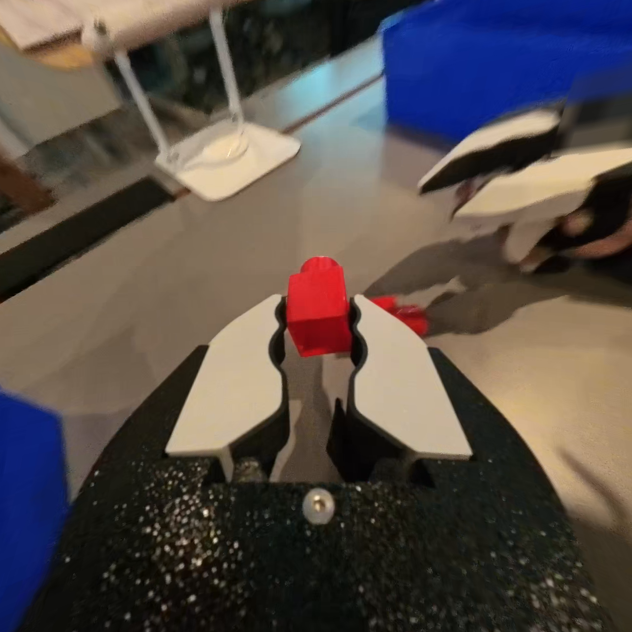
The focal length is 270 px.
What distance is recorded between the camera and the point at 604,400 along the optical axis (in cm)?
17.7

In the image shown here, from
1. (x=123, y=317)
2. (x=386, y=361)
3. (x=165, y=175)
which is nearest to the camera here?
(x=386, y=361)

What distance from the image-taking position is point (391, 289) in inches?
9.86

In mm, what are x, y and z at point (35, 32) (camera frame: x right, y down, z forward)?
(-249, -251, 241)

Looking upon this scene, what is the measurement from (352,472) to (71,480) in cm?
20.4

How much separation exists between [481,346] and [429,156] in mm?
274

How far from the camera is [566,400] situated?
0.180 metres

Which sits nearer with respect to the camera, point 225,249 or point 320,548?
point 320,548

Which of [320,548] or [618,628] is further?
[618,628]

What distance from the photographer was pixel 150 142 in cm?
222.7

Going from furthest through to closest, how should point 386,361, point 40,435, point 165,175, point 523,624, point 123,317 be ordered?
1. point 165,175
2. point 123,317
3. point 40,435
4. point 386,361
5. point 523,624

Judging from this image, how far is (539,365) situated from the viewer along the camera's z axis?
19.5cm

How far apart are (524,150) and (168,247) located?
35.1cm

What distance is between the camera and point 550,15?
0.366 meters

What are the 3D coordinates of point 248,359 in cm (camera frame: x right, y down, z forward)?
(-2.2, 1.4, 8.8)

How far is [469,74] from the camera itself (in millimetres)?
305

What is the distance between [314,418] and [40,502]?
0.178m

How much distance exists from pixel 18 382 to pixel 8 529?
0.552 feet

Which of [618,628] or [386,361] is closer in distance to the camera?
[386,361]

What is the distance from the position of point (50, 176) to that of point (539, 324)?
3193 millimetres

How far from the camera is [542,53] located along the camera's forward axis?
0.250 metres

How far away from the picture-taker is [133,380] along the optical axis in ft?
0.779

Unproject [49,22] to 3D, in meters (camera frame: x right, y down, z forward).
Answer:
(-0.240, -0.264, 0.245)
